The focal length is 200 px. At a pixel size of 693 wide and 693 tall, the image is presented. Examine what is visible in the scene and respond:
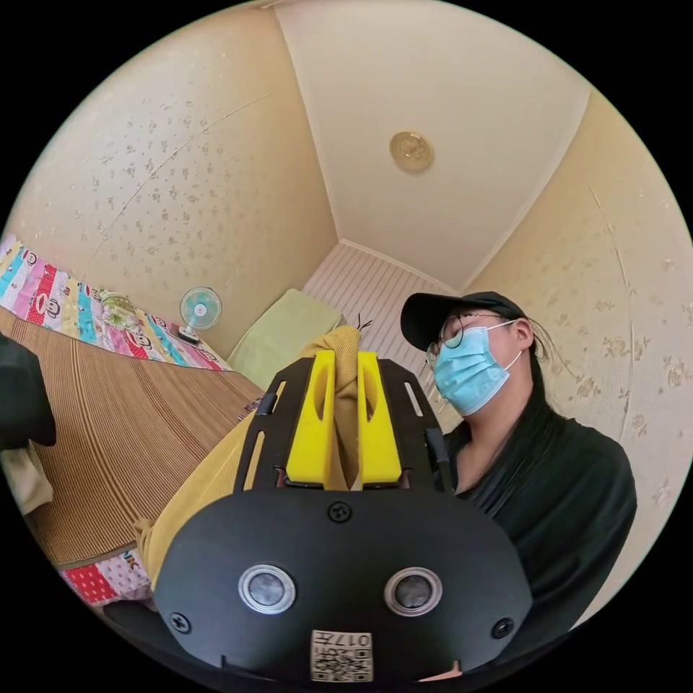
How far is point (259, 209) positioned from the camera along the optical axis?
68.70 inches

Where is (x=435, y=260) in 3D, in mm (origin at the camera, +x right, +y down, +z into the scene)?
(1358, -1480, 2862)

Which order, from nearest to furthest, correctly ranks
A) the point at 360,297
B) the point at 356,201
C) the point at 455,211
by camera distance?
the point at 455,211, the point at 356,201, the point at 360,297

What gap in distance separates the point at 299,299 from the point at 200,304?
153.2 cm

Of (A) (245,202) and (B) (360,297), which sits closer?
(A) (245,202)

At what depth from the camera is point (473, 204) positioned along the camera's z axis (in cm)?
168.8

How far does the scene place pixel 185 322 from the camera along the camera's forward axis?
1.45 meters

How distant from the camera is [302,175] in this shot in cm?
191.9

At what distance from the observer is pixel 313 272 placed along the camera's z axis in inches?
131.92

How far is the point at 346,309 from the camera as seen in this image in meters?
3.21

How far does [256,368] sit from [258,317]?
71.6 cm

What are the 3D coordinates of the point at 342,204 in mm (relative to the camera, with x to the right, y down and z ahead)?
(-105, -2296, 2653)

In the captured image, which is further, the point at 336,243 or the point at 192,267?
the point at 336,243

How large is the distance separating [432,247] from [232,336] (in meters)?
3.06

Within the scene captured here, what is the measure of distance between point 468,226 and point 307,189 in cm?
211.7

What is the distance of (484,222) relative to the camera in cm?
181.3

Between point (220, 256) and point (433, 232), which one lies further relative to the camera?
point (433, 232)

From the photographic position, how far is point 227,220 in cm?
150.4

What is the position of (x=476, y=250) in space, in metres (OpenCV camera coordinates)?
(1.716, -1.401, 2.253)

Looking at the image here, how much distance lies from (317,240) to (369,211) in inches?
37.26

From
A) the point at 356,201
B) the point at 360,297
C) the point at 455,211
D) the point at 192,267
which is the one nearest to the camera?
the point at 192,267

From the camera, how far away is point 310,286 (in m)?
3.31

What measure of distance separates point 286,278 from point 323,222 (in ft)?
3.64
